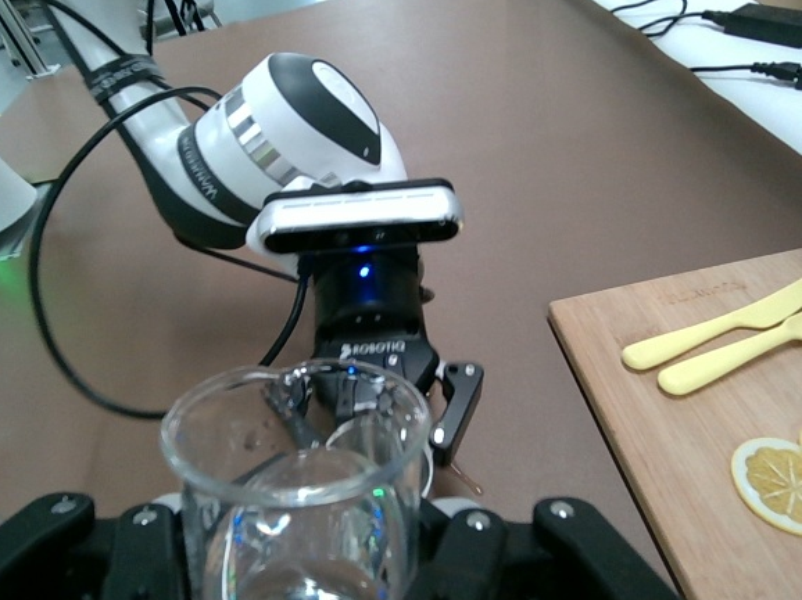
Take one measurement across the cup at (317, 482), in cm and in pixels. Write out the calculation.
Real span ≈ 5.1 cm
Opposite edges: (182, 482), (422, 482)
Span in pixels = 422 - 182 = 240 px
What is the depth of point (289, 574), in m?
0.10
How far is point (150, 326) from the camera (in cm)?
55.8
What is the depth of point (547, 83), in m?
0.76
